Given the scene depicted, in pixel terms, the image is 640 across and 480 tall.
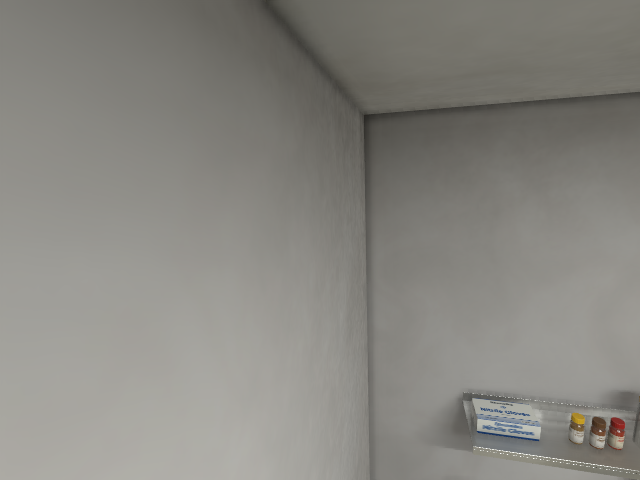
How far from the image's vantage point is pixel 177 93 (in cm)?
26.4

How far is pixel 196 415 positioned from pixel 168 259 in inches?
5.53

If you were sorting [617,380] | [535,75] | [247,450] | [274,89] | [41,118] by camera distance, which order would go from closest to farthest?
1. [41,118]
2. [247,450]
3. [274,89]
4. [535,75]
5. [617,380]

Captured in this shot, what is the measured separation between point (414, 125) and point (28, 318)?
1335 mm

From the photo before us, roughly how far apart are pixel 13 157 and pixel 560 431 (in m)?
1.717

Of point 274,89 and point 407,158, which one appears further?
point 407,158

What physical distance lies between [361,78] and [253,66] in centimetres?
47.9

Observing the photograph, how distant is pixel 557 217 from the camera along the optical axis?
1.249m

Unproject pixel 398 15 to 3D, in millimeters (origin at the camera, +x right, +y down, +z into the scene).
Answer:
(110, -314, 476)

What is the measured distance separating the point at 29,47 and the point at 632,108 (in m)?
1.560

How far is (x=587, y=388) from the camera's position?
1.345m

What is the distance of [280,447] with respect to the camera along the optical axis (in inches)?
19.15

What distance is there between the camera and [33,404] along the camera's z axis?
16.4 cm

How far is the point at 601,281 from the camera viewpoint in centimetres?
125.6

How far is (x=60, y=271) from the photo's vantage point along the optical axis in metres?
0.176

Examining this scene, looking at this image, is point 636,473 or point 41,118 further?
point 636,473

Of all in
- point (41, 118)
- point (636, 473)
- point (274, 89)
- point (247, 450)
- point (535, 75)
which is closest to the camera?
point (41, 118)

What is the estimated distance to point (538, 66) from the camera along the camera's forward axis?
2.508ft

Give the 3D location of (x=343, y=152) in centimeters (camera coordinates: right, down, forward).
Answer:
(6.4, -24.0, 93.5)

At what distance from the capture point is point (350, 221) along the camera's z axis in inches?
41.64

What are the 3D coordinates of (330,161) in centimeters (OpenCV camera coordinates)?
(2.4, -18.0, 78.1)

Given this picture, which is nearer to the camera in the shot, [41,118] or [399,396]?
[41,118]

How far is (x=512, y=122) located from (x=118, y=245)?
4.485 ft
